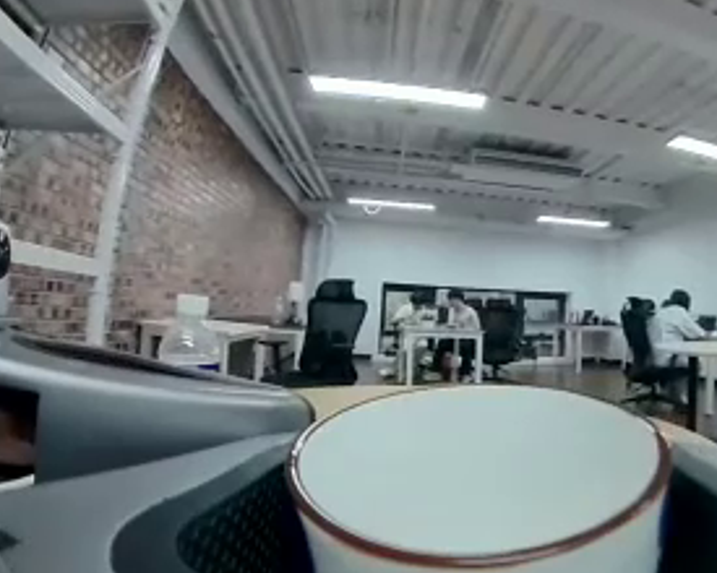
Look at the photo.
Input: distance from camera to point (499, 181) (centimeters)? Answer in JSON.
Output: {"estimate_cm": 421.8}
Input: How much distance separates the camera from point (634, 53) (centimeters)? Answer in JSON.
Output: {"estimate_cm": 200.7}
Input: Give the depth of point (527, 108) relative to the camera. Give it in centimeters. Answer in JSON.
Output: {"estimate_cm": 303.3}
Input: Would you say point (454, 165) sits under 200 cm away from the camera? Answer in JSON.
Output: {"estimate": false}
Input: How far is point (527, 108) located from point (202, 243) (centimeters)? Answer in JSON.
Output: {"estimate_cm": 294.1}
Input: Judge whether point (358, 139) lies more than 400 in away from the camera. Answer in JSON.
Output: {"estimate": false}
